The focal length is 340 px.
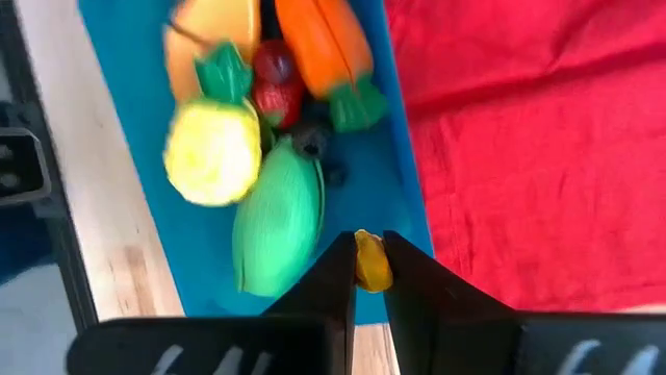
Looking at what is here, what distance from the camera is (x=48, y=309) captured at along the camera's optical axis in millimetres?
262

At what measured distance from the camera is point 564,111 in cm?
18.1

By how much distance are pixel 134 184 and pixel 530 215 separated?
0.259 metres

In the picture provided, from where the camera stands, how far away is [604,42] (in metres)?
0.173

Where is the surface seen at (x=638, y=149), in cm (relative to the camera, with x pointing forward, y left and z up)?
(18.4, -16.4, 2.1)

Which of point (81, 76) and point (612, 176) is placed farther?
point (81, 76)

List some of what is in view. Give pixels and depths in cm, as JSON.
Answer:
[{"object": "carrot", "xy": [325, 42], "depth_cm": 16.0}, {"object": "thin yellow stick", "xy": [370, 259], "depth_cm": 8.8}]

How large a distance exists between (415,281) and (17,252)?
1.048ft

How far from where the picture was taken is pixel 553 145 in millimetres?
188

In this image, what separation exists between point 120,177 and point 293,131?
0.141 m

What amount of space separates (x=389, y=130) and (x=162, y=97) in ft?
0.414

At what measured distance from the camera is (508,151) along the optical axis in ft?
0.626

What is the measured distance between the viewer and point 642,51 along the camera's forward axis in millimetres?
172

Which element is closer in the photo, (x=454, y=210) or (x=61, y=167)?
(x=454, y=210)

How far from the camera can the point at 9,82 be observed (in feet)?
0.743

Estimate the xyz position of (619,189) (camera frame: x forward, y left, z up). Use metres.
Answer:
(0.192, -0.160, -0.001)

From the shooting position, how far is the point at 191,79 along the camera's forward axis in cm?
17.2
